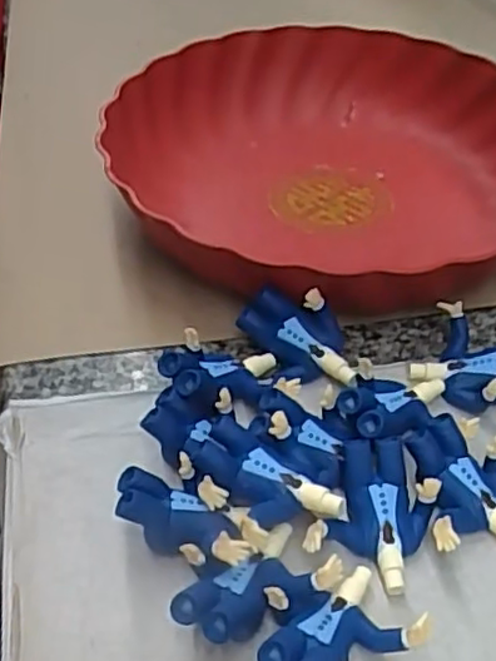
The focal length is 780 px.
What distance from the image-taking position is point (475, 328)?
372 mm

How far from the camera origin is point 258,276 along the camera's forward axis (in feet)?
1.104

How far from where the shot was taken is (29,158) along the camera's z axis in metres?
1.034

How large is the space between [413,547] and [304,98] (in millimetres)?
324

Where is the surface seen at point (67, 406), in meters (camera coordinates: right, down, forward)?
(-0.077, 0.033, 0.333)

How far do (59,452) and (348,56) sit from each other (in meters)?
0.322

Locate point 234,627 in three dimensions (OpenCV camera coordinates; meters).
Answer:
(-0.004, 0.096, 0.245)

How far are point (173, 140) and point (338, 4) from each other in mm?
373

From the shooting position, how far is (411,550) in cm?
28.1

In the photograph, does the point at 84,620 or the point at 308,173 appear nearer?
the point at 84,620

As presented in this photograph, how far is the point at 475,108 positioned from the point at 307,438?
0.890ft

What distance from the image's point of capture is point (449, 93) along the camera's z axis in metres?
0.487

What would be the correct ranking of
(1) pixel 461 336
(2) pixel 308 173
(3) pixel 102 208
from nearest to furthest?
(1) pixel 461 336, (2) pixel 308 173, (3) pixel 102 208

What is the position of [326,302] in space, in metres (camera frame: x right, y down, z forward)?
(0.035, -0.012, 0.344)

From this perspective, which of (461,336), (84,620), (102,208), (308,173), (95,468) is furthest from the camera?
(102,208)

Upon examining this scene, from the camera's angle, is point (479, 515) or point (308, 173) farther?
point (308, 173)

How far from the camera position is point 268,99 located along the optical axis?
50.2cm

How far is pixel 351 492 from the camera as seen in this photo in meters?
0.287

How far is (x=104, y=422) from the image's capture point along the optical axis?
327 millimetres

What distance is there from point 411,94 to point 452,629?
348 mm

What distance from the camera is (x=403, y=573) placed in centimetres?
27.5

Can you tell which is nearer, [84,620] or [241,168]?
[84,620]

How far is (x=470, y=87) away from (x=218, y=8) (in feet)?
1.220
